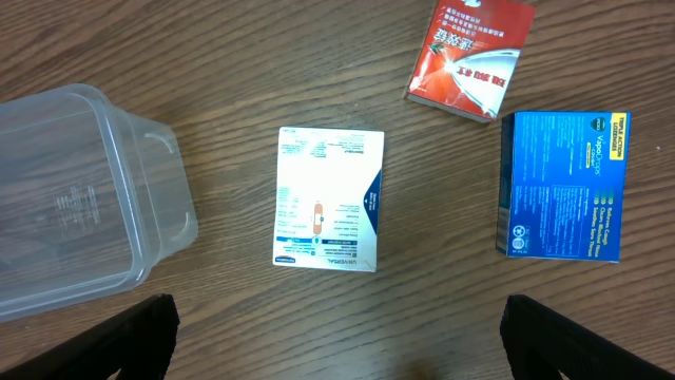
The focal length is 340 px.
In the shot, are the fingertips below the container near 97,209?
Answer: Yes.
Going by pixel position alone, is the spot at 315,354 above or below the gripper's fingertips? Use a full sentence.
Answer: The spot at 315,354 appears below the gripper's fingertips in the image.
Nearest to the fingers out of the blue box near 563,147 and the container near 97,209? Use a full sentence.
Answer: Out of the blue box and the container near 97,209, the TCP is closer to the blue box.
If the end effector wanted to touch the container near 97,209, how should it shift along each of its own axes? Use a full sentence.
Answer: In the gripper's own frame, the offset from the fingertips to the container near 97,209 is 22.3 cm to the left, 7.9 cm down and 20.7 cm forward.
